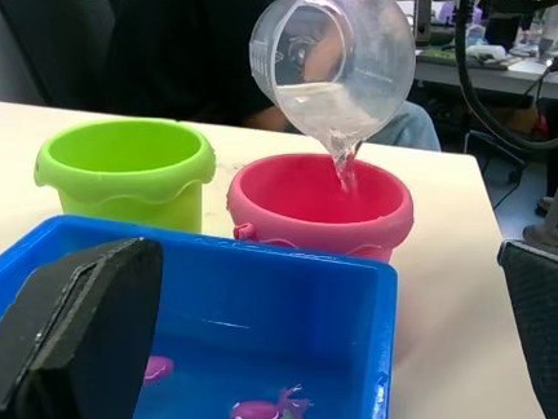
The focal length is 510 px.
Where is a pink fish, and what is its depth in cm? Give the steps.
Location: (248, 415)
Endpoints: (231, 410), (305, 410)
Span in pixels = 305 − 231 = 74 px
Actual span ≈ 3.6 cm
Distance from the camera = focal length × actual span / span in pixels = 510 × 3.6 / 74 = 24.8 cm
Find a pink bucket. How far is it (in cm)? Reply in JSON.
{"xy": [288, 199], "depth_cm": 35.6}
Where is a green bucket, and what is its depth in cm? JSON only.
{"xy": [140, 157], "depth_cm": 39.6}
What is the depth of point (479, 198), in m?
0.54
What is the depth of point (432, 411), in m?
0.28
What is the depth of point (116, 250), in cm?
7.9
